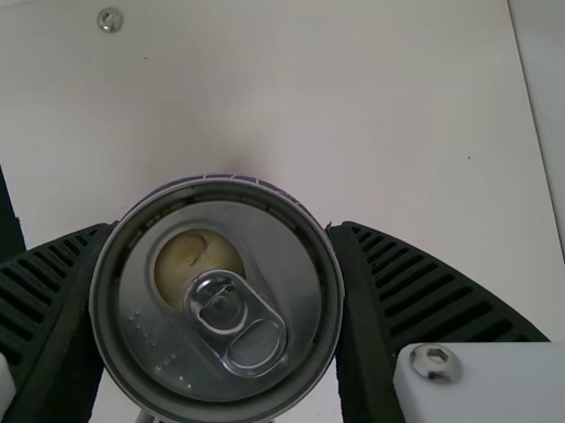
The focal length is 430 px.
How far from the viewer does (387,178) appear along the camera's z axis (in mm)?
247

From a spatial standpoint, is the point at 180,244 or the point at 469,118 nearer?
the point at 180,244

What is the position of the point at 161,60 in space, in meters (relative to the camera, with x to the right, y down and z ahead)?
(-0.067, -0.083, 0.232)

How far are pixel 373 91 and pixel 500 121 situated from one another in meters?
0.08

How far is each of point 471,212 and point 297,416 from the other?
0.506ft

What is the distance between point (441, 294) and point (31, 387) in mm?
75

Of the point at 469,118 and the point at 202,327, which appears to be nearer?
the point at 202,327

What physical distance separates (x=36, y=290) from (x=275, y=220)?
51 millimetres

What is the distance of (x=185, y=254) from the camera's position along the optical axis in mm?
91

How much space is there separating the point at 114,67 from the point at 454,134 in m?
0.19

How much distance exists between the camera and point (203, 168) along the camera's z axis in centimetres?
23.7

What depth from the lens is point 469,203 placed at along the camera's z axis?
25.2 centimetres

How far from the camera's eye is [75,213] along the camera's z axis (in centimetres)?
23.1

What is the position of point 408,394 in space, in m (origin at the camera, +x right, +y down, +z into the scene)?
(0.018, 0.026, 0.063)

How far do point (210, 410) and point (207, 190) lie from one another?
4.6cm

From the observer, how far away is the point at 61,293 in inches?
3.37

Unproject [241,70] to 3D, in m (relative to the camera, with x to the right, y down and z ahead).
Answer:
(-0.023, -0.078, 0.236)

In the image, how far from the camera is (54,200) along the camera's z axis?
230 mm

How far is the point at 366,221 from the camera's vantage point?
247 mm

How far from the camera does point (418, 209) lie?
0.817 ft
